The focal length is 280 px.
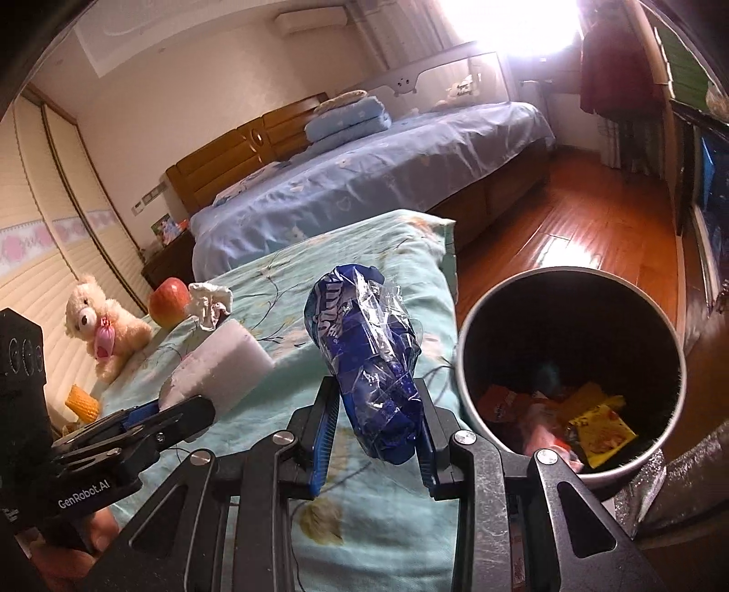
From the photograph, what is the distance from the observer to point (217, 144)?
6.272 ft

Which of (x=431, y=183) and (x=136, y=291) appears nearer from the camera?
(x=431, y=183)

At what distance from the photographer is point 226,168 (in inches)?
80.01

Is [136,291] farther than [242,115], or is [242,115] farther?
[242,115]

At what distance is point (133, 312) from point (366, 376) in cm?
193.7

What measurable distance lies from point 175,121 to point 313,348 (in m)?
2.83

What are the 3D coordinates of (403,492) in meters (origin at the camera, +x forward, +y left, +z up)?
(0.127, -0.018, -0.095)

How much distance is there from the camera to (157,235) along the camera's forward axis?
174.9cm

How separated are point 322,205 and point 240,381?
56.8cm

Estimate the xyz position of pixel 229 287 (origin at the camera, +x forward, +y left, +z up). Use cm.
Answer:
(43.9, 24.2, 4.4)

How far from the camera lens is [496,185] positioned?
1.01 meters

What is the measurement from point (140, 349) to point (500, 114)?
60.98 inches

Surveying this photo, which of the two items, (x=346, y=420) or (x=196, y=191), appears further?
(x=196, y=191)

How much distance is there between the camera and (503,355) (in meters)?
0.27

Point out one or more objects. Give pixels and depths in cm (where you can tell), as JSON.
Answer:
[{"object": "teddy bear", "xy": [100, 328]}, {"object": "round dark trash bin", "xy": [661, 437]}, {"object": "crumpled blue plastic wrapper", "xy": [369, 360], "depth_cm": 10.2}]

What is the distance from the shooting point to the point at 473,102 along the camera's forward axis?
4.427 ft

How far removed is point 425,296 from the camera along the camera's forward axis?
0.813 ft

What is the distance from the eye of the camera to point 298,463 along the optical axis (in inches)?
2.83
